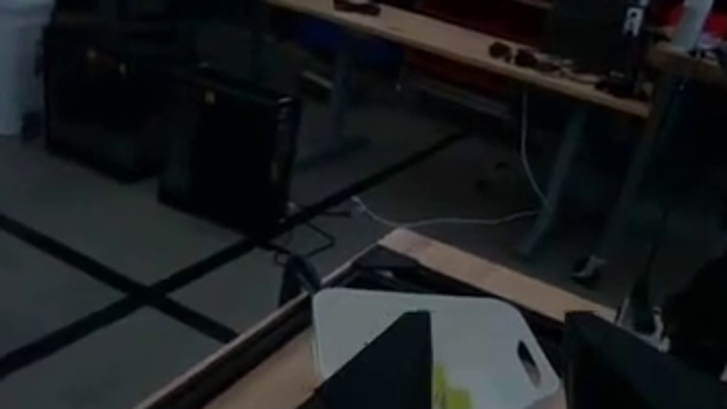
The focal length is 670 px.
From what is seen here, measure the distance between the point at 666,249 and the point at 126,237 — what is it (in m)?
2.304

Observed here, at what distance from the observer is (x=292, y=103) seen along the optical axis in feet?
7.910

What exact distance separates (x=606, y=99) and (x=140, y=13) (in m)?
2.230

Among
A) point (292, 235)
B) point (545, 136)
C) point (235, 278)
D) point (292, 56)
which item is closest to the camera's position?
point (235, 278)

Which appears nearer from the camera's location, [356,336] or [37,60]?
[356,336]

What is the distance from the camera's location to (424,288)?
0.764 metres

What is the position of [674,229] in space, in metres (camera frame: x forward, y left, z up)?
(3.024, -1.486, -0.117)

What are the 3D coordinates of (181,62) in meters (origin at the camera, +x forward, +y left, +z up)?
(2.663, 0.688, 0.542)

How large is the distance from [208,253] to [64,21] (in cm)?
127.2

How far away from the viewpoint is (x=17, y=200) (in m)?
2.533

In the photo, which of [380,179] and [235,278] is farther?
[380,179]

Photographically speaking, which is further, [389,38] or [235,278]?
[389,38]

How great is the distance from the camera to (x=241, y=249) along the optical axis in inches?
97.14

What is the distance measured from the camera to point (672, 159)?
2.660 m

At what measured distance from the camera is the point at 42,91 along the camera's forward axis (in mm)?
2967

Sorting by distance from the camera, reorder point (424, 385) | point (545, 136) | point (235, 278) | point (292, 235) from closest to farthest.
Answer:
1. point (424, 385)
2. point (235, 278)
3. point (292, 235)
4. point (545, 136)

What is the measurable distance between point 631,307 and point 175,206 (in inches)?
86.08

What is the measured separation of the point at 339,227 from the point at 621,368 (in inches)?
105.43

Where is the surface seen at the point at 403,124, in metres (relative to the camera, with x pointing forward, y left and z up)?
(4.090, -0.256, 0.487)

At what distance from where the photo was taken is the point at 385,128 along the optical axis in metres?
3.948

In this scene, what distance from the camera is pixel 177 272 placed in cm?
227.5

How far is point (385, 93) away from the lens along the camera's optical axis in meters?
4.411

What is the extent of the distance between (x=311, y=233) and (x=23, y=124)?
1.351 meters
